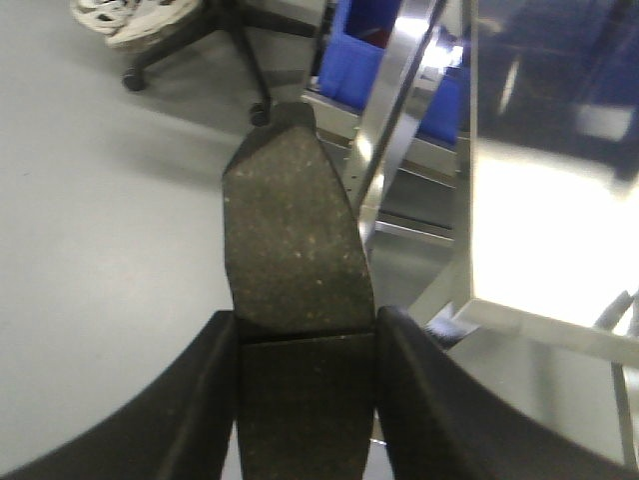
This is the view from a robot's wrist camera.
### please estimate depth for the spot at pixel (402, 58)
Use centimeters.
About 83 centimeters

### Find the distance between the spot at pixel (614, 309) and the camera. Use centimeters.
About 34 centimeters

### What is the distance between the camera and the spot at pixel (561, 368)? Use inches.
About 46 inches

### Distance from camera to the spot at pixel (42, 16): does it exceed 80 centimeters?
Yes

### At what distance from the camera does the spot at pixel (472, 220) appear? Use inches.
About 14 inches

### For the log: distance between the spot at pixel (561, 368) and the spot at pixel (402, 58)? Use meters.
About 0.83 meters

